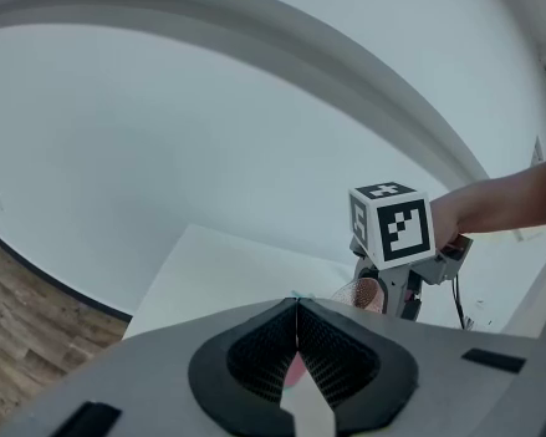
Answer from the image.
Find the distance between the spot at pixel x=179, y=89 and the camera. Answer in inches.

approx. 20.9 inches

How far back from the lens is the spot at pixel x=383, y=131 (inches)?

approx. 25.0 inches

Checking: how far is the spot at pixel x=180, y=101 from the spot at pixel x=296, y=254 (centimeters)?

approx. 69.6 centimeters

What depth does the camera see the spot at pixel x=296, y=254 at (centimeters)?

approx. 73.2 centimeters

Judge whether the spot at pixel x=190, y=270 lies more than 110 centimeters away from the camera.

no

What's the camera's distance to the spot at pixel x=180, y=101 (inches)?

approx. 21.5 inches

